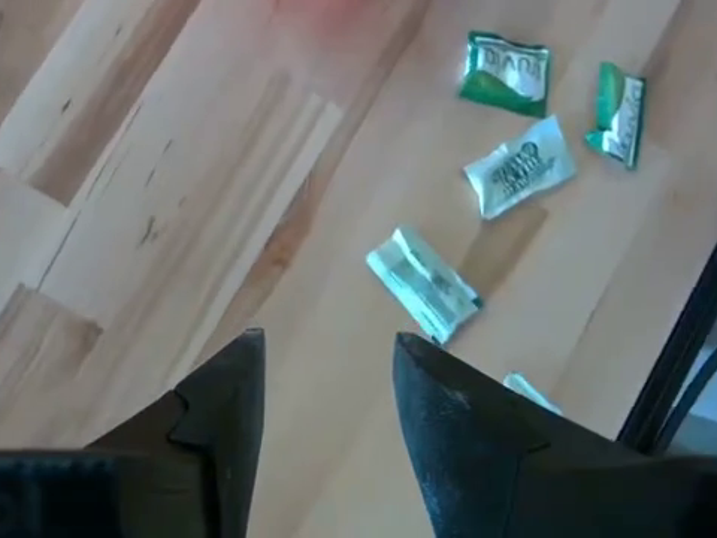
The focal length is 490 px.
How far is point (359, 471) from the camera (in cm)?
24.7
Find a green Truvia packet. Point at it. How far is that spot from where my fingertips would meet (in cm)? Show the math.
Where the fingertips would meet: pixel (336, 357), depth ≈ 11.0 cm
Green Truvia packet: pixel (505, 81), depth ≈ 25.3 cm
Ahead = object depth - fingertip depth = 25.3 - 11.0 = 14.3 cm
Right of the fingertips ≈ 10.2 cm
Down from the fingertips ≈ -12.0 cm
Distance = sqrt(ahead^2 + right^2 + down^2) = sqrt(14.3^2 + 10.2^2 + (-12.0)^2) = 21.3 cm
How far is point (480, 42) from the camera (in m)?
0.25
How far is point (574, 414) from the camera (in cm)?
26.6
